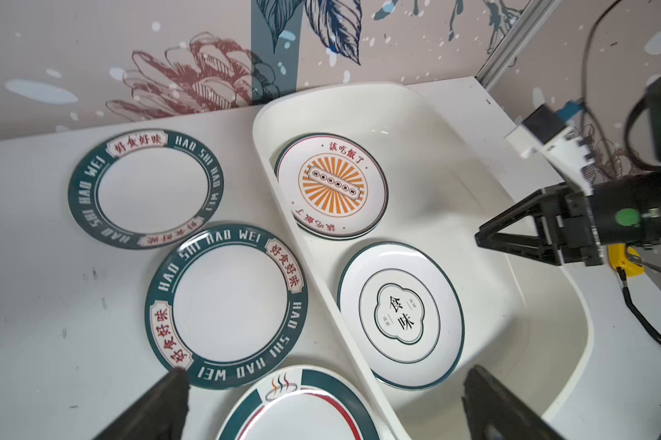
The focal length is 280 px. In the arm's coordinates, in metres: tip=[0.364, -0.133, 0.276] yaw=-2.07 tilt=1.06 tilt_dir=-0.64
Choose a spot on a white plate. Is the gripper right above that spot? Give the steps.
White plate: at (399, 302)
Where the gripper would land: (268, 401)
Offset right in the picture: about 0.168 m
Offset up in the picture: about 0.111 m
Picture right, in the arm's axes = (cos(yaw), sin(yaw)) = (cos(-2.07), sin(-2.07)) = (-0.479, -0.878)
Picture up, in the arm's axes = (-sin(yaw), cos(yaw)) = (0.878, -0.479)
Move = offset right * picture right + offset up * picture up = 0.168 * (-0.479, -0.878) + 0.111 * (0.878, -0.479) = (0.017, -0.201) m
Goal = tip + move = (0.364, -0.133) + (0.017, -0.201) = (0.381, -0.334) m
Distance to move = sqrt(0.017^2 + (-0.201)^2) = 0.202 m
Lined up (within 0.02 m)? 0.202 >= 0.02, so no
